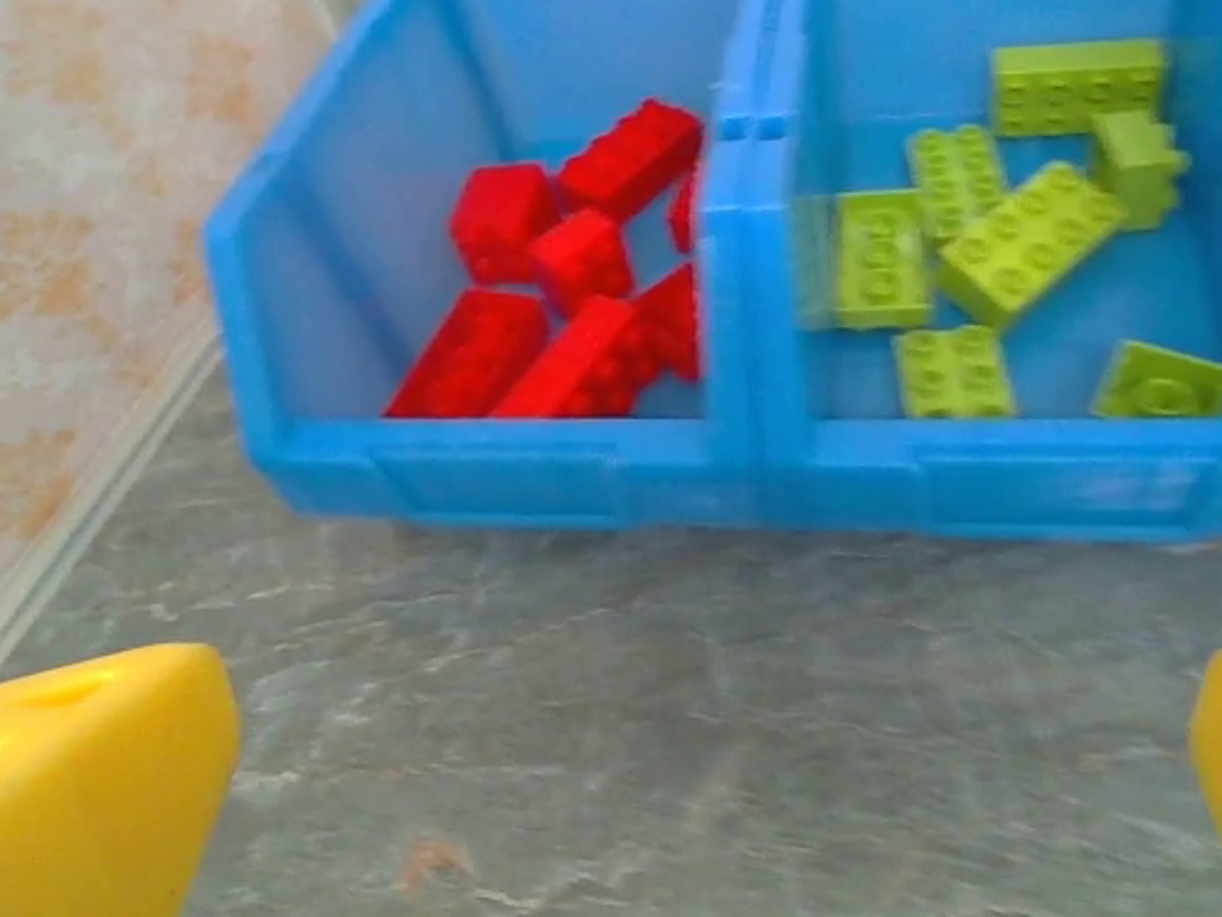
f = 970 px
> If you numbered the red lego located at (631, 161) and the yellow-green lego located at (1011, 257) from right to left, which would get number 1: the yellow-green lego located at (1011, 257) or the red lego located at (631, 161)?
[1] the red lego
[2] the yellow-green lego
2
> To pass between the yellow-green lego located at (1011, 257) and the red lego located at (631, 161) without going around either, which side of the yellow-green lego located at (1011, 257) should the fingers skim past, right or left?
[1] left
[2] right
1
